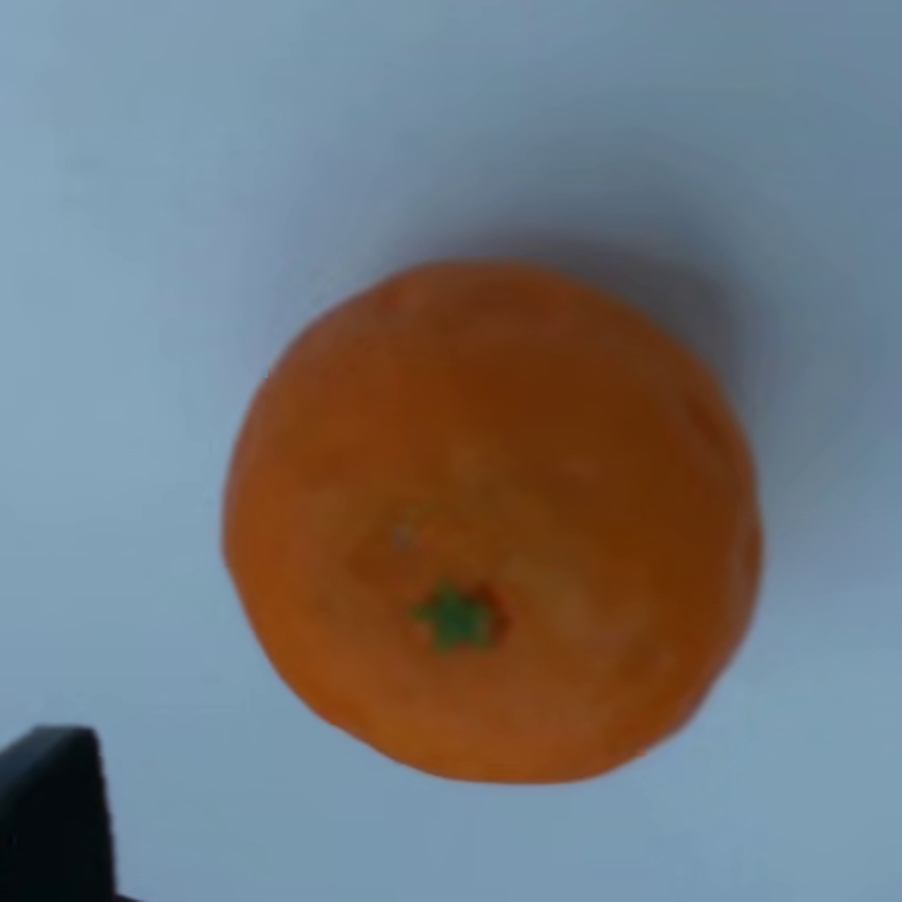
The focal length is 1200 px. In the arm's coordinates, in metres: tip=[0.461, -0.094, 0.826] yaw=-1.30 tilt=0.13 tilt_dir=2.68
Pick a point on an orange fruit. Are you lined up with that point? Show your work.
Orange fruit: at (491, 524)
Where the gripper would land: (560, 591)
Error right in the image: about -0.008 m
Error up in the image: about 0.007 m
Image right, in the arm's axes = (cos(yaw), sin(yaw)) = (cos(-1.30), sin(-1.30)) = (0.267, -0.964)
Image up, in the arm's axes = (-sin(yaw), cos(yaw)) = (0.964, 0.267)
Move = error right * image right + error up * image up = -0.008 * (0.267, -0.964) + 0.007 * (0.964, 0.267) = (0.005, 0.010) m
Goal = tip + move = (0.461, -0.094) + (0.005, 0.010) = (0.466, -0.084) m
Length of the move = sqrt(0.005^2 + 0.010^2) = 0.011 m
Lined up (within 0.02 m)? 0.011 < 0.02, so yes
